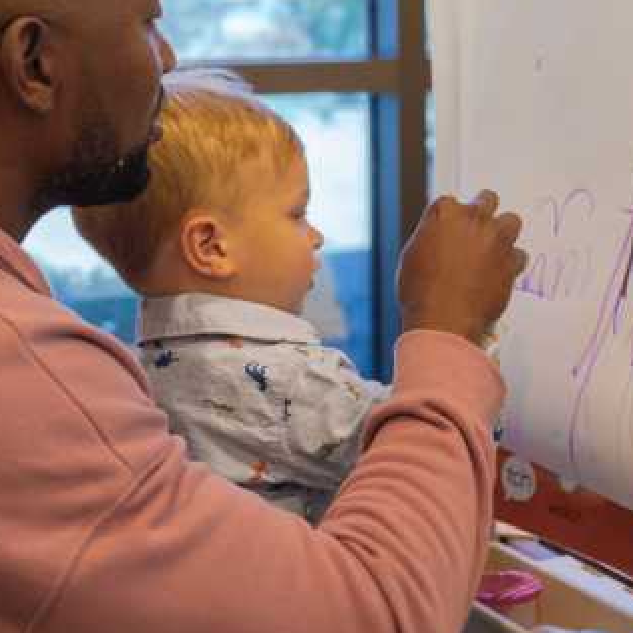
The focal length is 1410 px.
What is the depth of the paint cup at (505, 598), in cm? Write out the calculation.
Endpoints: (481, 584), (538, 601)
Physical span ≈ 5.2 cm
Span in pixels = sqrt((538 - 481)^2 + (601 - 584)^2) = 59 px
Distance from the camera = focal length * physical span / span in pixels = 1410 * 5.2 / 59 = 124.3 cm
